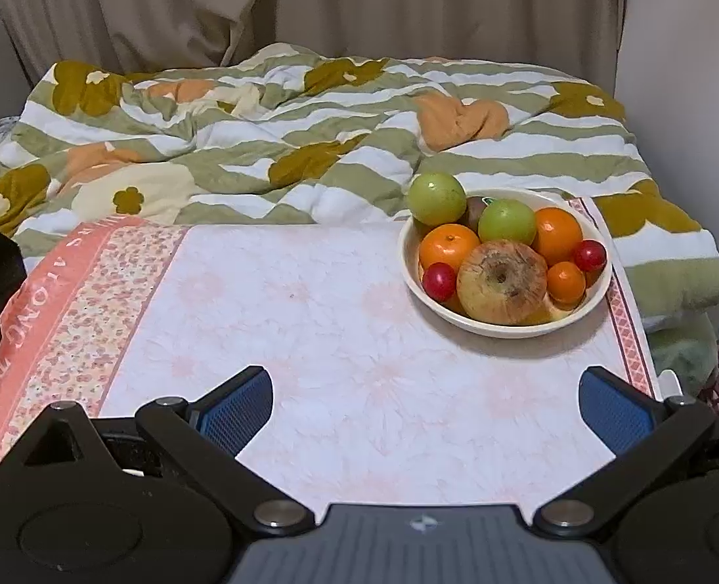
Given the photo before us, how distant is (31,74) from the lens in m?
1.430

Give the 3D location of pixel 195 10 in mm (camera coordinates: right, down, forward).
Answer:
(-542, -860, 1294)

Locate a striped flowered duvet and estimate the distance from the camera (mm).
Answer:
[258,141], 1016 mm

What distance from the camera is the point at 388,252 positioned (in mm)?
497

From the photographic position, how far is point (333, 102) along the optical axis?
1.162 m

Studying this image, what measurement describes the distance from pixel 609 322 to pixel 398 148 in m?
0.621

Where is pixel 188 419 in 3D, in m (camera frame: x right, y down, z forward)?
(-0.037, 0.028, 0.100)

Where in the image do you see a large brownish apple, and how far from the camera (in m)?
[502,282], 0.370 m

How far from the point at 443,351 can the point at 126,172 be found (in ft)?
2.778

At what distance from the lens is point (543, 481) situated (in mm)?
314

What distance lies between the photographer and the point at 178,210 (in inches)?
35.64

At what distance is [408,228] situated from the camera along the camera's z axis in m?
0.465

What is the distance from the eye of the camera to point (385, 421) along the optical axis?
14.43 inches

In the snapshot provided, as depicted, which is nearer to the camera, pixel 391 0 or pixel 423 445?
pixel 423 445

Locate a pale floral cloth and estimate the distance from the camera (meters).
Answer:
(310, 331), 0.435 meters

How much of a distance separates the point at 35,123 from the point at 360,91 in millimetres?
909

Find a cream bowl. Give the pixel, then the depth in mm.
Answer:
(589, 301), 378 mm

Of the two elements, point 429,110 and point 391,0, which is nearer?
point 429,110

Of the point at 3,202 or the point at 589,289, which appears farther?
the point at 3,202

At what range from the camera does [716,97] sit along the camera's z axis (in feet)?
2.476

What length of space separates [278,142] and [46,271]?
61.4 centimetres
